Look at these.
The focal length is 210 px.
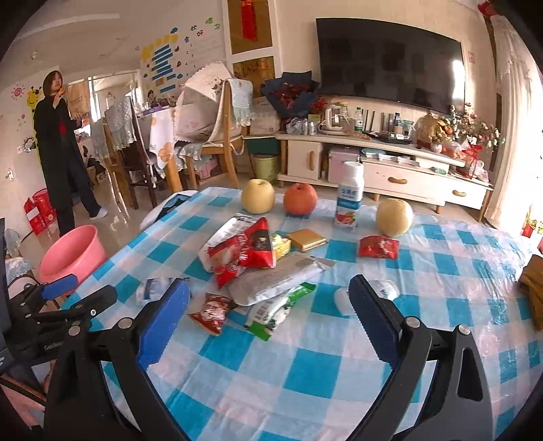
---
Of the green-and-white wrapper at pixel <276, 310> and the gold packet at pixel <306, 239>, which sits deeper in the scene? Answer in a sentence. The gold packet is the more distant one.
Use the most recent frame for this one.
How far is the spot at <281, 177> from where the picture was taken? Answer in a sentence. It's 161.4 cm away.
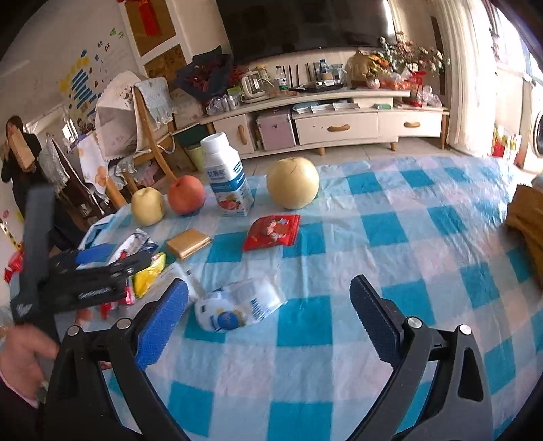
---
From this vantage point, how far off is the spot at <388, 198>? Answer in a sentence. The depth is 28.5 cm.
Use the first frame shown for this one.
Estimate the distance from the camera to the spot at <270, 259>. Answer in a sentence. That's 29.3 cm.
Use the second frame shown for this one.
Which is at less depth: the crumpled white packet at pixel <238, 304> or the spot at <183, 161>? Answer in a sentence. The crumpled white packet at pixel <238, 304> is nearer the lens.
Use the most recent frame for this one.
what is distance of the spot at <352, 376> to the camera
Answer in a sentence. It's 13.5 cm away.
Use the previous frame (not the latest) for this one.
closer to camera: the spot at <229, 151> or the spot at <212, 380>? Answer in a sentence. The spot at <212, 380> is closer to the camera.
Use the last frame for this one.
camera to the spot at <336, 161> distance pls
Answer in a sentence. Its depth is about 125.8 cm.
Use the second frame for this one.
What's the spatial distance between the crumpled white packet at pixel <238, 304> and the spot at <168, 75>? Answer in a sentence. My estimate is 186.3 cm.
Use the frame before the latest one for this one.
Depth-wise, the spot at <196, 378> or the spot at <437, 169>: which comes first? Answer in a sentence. The spot at <196, 378> is nearer the lens.
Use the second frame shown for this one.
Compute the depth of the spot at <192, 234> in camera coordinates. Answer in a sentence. It's roughly 31.6 cm from the lens.
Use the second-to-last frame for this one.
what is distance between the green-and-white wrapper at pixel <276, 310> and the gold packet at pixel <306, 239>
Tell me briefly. 16.3 cm
